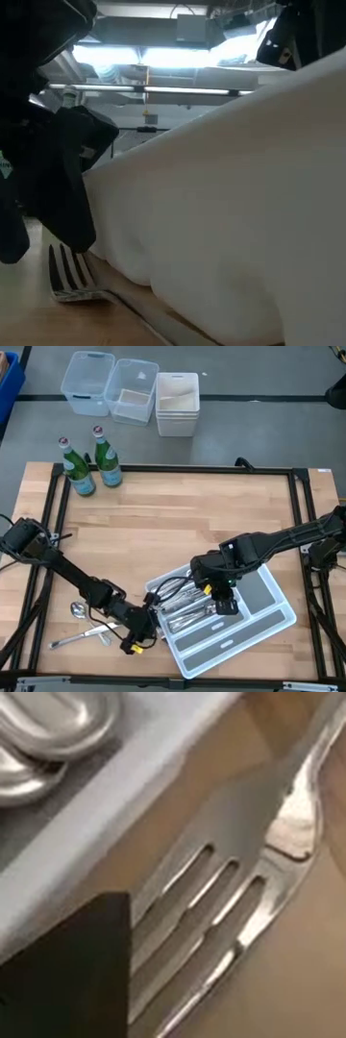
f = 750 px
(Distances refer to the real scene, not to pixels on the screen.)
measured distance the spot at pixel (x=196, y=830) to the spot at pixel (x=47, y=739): 2.9 centimeters
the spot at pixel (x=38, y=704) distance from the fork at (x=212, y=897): 4.2 centimeters
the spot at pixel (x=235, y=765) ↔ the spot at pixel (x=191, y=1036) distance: 4.7 centimeters
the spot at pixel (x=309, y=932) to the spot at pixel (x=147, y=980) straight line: 2.7 centimeters
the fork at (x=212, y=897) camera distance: 12.4 centimeters
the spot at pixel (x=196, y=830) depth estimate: 12.8 centimeters
